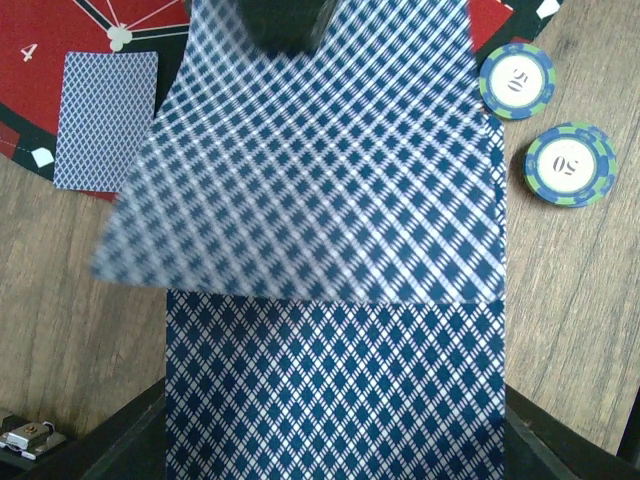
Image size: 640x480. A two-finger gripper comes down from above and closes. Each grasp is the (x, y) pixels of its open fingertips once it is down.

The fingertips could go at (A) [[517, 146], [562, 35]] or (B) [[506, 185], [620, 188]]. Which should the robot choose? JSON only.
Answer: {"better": "B", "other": "finger_hits_object"}

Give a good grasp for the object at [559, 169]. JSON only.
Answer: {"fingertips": [[535, 113], [592, 224]]}

